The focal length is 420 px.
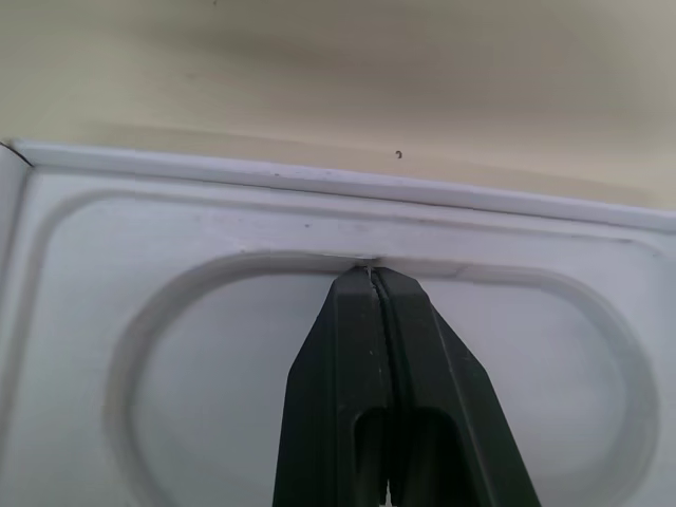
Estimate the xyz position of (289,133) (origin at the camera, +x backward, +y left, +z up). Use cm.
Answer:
(-10.5, 1.1, 3.0)

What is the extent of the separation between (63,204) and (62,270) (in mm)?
15

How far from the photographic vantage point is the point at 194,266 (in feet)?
0.302

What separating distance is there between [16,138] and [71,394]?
0.187 ft

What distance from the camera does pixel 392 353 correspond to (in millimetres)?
67

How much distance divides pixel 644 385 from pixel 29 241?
0.148m

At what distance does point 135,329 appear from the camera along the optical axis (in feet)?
0.290

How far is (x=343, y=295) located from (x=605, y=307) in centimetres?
7.5

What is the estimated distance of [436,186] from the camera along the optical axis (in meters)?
0.101

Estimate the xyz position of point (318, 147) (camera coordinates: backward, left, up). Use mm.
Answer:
(-103, 3, 26)

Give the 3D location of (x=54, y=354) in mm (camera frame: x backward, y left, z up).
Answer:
(-84, 57, -21)

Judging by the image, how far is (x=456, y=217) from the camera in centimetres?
10.3

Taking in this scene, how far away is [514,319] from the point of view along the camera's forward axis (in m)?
0.105

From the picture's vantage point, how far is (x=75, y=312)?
0.087m

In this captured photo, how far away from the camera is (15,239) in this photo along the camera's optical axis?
88 millimetres

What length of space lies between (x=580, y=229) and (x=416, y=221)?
4.7cm

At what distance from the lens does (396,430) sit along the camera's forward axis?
0.198 ft
